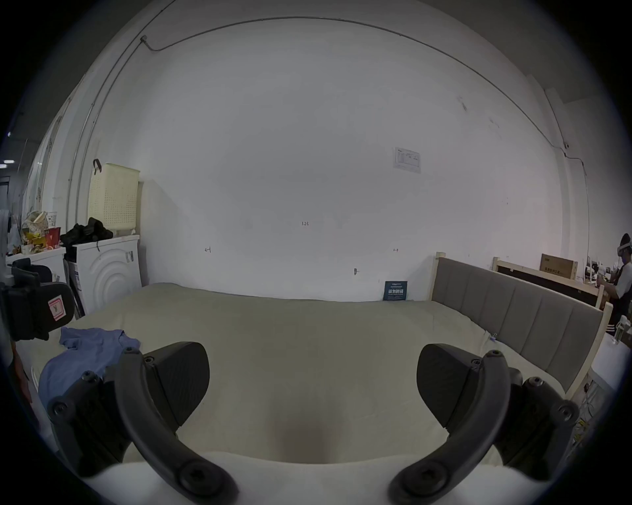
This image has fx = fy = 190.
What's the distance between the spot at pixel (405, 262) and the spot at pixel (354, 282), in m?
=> The distance is about 0.387 m.
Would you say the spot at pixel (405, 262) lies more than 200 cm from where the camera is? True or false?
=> False.
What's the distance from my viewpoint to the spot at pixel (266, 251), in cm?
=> That's 113.8 cm.
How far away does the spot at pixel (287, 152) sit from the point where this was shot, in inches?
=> Roughly 41.9 in from the viewpoint.
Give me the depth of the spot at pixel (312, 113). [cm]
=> Roughly 102.8 cm from the viewpoint.
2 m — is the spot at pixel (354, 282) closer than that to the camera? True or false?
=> True.
